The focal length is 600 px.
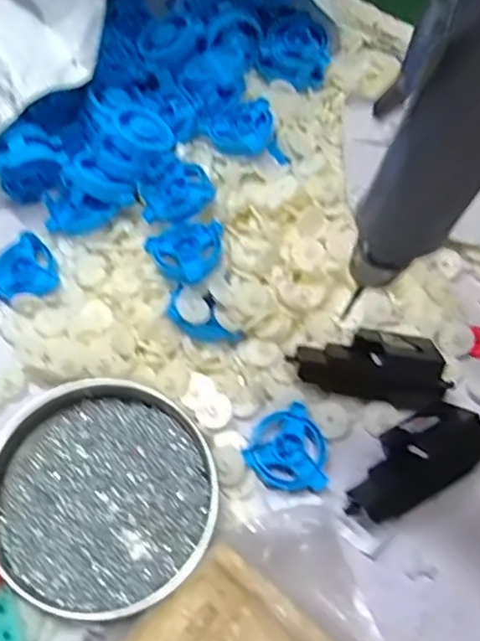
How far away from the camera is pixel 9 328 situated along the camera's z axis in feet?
1.36

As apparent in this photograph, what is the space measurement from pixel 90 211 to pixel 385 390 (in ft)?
0.80

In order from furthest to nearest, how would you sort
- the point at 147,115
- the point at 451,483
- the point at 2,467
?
1. the point at 147,115
2. the point at 451,483
3. the point at 2,467

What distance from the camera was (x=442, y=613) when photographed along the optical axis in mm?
361

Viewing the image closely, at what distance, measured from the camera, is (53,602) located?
327 mm

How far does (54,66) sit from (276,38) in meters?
0.18

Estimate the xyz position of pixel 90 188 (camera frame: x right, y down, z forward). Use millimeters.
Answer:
(-109, -95, 431)

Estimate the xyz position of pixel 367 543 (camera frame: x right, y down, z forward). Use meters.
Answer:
(0.076, 0.135, 0.374)

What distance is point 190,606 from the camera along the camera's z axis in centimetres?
32.3

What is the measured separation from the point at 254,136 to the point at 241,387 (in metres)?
0.19

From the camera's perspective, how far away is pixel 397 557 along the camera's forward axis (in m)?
0.37

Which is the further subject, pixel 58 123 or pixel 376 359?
pixel 58 123

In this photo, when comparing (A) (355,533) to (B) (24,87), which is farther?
(B) (24,87)

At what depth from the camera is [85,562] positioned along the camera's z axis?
0.35 meters

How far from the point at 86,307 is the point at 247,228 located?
127mm

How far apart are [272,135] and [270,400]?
20.2cm

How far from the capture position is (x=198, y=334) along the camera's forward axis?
40.2 centimetres

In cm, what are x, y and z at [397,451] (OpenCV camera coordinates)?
(9.6, 8.1, 38.3)

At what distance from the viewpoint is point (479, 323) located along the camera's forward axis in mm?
457

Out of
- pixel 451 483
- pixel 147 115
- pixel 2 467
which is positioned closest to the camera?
pixel 2 467

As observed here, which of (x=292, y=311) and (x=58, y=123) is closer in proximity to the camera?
(x=292, y=311)

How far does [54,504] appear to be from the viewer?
0.36 metres

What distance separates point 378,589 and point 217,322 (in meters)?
0.19
